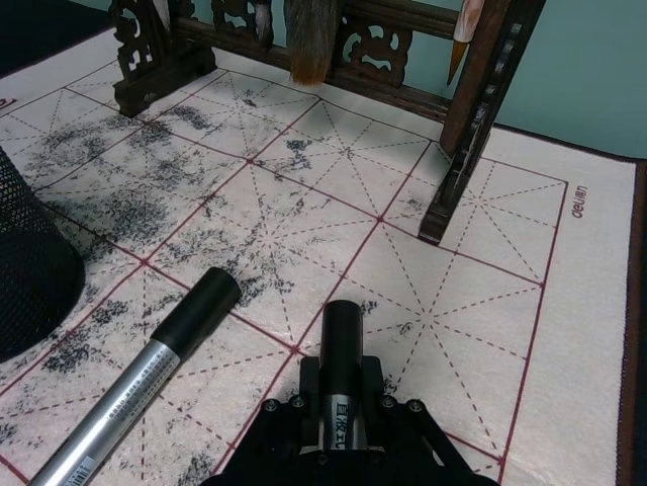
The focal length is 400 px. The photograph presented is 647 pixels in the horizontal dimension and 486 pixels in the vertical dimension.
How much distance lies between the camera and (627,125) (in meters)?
0.28

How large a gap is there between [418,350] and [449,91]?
0.23m

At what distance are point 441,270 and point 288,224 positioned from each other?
0.09m

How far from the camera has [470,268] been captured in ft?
0.74

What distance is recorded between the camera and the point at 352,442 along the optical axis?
14.7 cm

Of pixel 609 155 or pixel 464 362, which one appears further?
pixel 609 155

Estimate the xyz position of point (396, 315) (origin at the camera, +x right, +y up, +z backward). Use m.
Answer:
(0.039, -0.037, -0.207)

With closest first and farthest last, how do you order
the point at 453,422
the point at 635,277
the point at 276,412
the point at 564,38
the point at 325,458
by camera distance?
the point at 325,458 < the point at 276,412 < the point at 453,422 < the point at 635,277 < the point at 564,38

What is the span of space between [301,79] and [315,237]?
3.77 inches

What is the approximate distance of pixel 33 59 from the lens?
368 millimetres

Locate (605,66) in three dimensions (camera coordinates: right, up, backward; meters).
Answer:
(0.194, 0.121, -0.269)

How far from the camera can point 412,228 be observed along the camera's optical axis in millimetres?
246

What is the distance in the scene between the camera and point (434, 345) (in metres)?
0.20

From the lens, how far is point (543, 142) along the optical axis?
305 millimetres

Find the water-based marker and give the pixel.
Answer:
[342,328]

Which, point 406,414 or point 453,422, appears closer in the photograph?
point 406,414

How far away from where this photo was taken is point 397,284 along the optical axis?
21.9cm

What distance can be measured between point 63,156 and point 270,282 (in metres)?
0.19
